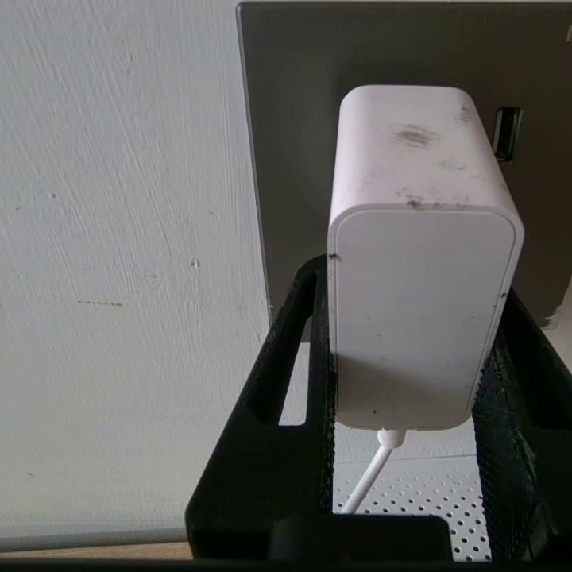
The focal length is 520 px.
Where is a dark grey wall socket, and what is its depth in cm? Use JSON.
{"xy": [537, 56], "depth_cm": 11.8}
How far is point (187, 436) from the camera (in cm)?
19.8
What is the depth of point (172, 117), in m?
0.133
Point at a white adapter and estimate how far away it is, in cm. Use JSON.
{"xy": [424, 231], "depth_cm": 8.2}
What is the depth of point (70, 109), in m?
0.131
